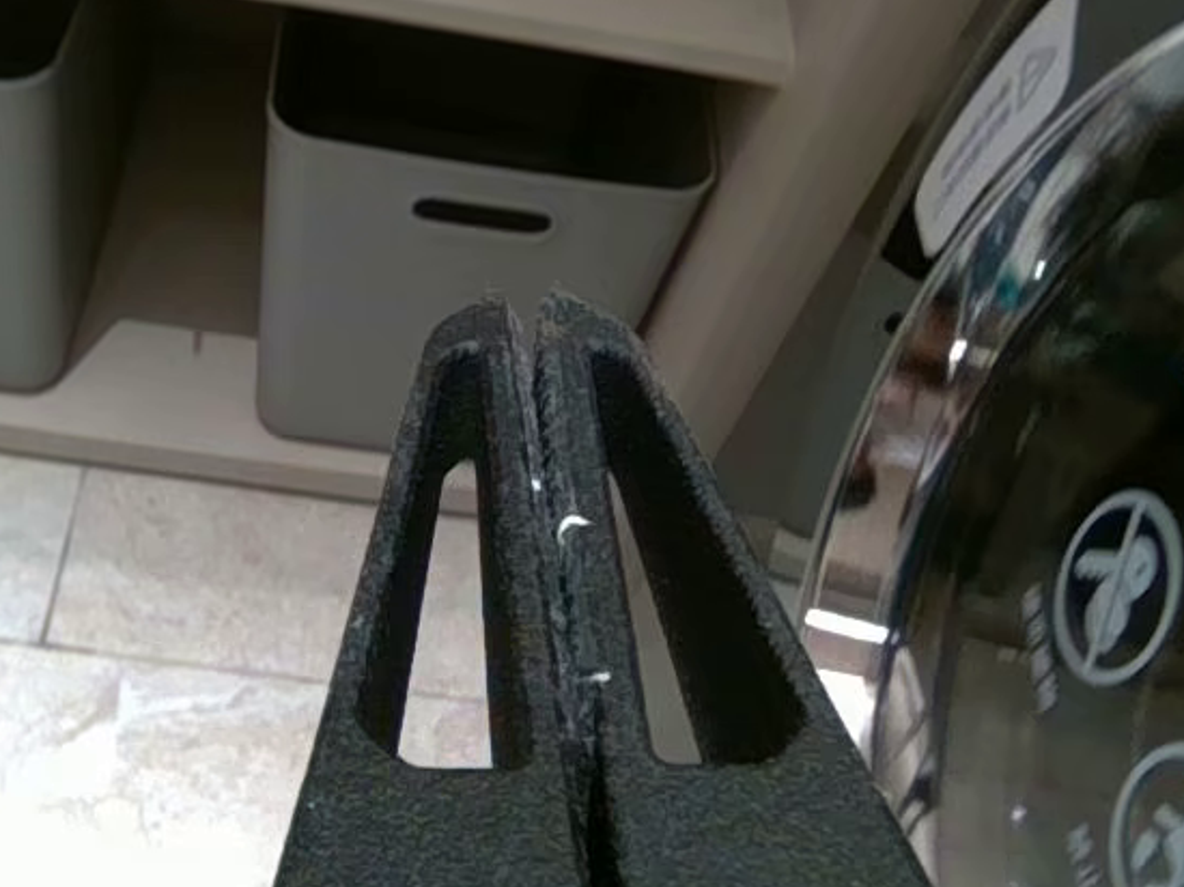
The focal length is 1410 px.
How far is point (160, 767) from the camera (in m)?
0.89
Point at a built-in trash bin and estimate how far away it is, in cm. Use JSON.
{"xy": [478, 175], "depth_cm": 77.5}
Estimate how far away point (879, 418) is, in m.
0.53
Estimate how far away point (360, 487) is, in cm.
101.7
